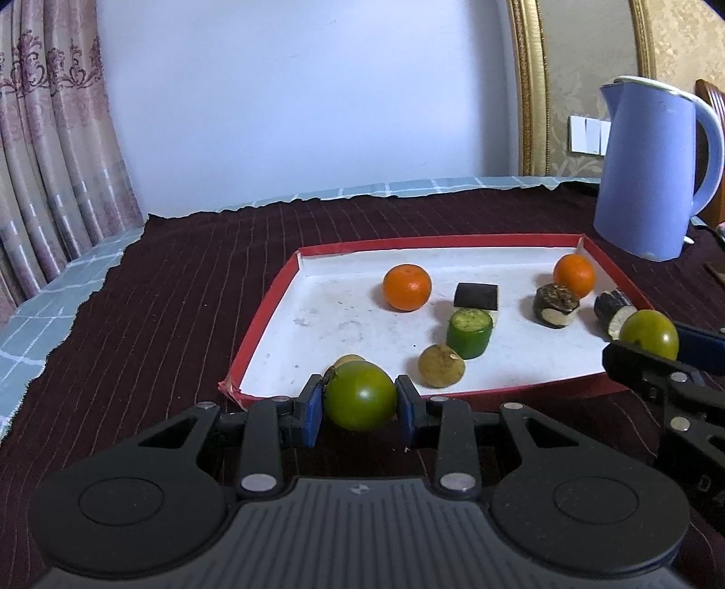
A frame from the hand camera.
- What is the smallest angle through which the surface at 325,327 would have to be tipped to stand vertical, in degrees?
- 89 degrees
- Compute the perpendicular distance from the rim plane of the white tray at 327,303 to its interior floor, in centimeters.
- 3.1 centimetres
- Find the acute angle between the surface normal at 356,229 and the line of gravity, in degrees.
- 0 degrees
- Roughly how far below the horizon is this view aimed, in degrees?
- 34 degrees
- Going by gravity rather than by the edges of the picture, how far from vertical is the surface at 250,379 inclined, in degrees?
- 19 degrees
